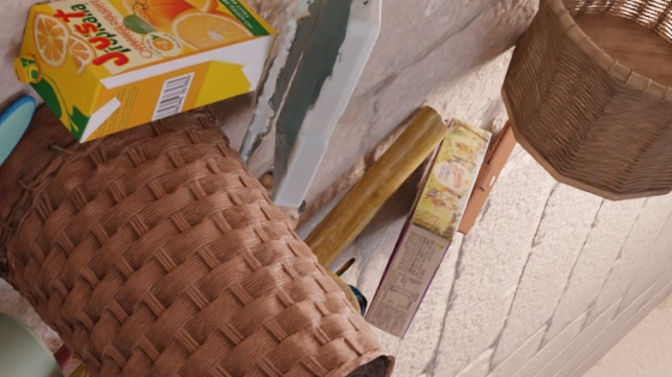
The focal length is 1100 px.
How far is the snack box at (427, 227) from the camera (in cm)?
98.6
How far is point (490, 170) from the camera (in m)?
1.093
